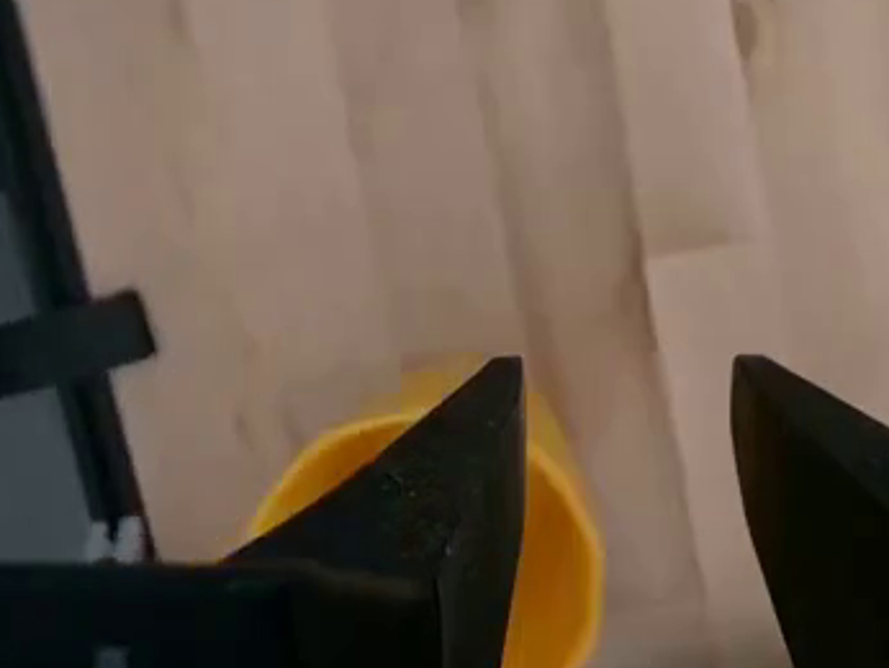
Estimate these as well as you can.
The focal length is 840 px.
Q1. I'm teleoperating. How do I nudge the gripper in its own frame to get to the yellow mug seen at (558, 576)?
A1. 1.1 centimetres left, 9.6 centimetres down, 7.1 centimetres forward

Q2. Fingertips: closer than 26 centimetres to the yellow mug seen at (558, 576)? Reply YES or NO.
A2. YES

